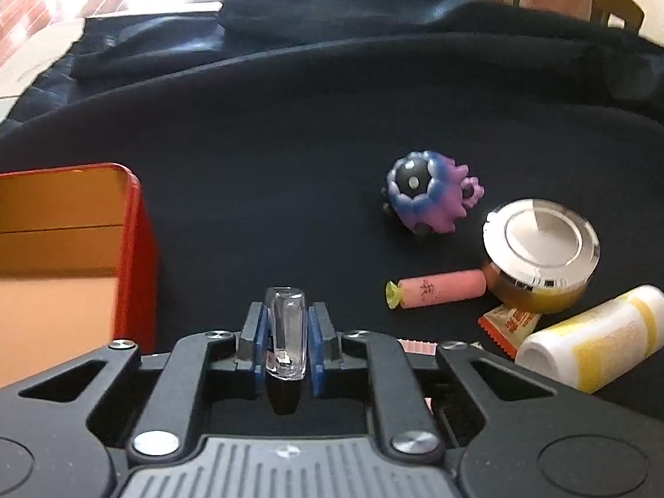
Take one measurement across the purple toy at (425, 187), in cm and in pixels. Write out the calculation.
Actual size ≈ 5.4 cm
Opposite edges: (395, 162), (462, 218)
Apparent size = √((462 - 395)² + (218 - 162)²) = 87 px
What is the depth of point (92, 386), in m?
0.073
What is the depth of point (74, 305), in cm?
24.0
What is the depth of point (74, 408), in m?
0.064
